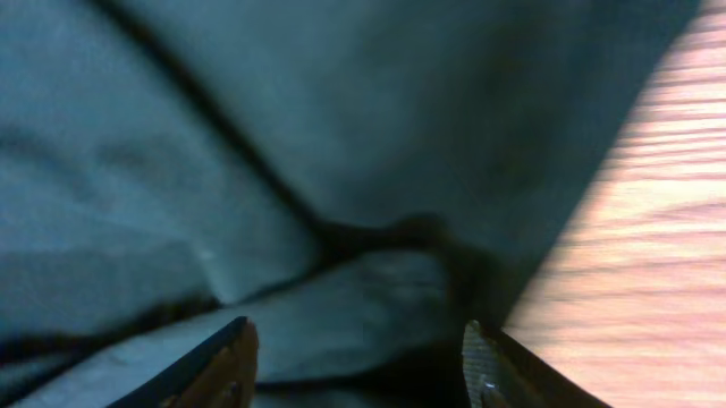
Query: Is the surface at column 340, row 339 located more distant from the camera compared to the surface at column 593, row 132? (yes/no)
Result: yes
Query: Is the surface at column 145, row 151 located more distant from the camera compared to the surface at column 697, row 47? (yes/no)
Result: yes
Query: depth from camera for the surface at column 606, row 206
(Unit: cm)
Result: 11.9
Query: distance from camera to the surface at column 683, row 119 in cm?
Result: 10.6
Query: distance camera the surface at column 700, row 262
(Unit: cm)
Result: 12.0
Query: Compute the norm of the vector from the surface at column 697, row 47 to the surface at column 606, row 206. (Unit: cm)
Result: 4.9
